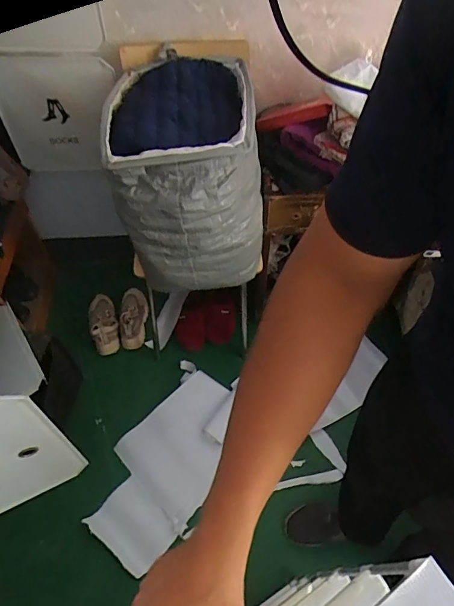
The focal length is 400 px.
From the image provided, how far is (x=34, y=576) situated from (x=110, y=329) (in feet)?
2.618

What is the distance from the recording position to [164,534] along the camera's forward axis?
1.156 m

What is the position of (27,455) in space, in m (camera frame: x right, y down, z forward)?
(-0.319, 0.244, 0.646)

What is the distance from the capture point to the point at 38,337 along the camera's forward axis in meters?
1.301

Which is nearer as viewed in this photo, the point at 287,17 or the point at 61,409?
the point at 287,17

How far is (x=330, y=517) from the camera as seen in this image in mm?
1175

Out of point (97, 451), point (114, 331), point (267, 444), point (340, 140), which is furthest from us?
point (114, 331)

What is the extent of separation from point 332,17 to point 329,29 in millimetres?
27

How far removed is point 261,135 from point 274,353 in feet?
2.944

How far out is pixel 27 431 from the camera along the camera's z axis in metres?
0.593

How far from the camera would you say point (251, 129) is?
3.003 ft

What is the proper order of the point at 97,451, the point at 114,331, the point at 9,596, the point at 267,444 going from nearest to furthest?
the point at 267,444 < the point at 9,596 < the point at 97,451 < the point at 114,331

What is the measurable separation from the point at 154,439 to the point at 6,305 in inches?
25.36

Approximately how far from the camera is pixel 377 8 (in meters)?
1.075

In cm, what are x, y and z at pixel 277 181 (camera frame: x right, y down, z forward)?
(13.7, -33.2, 110.1)

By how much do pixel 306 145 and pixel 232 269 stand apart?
1.322ft

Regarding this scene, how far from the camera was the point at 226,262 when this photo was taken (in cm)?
107.9

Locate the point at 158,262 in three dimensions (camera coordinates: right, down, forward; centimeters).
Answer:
(-18.4, -10.7, 108.1)

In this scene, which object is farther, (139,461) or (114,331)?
(114,331)

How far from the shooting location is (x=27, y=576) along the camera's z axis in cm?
119.0

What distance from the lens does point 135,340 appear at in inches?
60.75

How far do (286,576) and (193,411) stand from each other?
0.540 metres

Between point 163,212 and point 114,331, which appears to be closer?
point 163,212
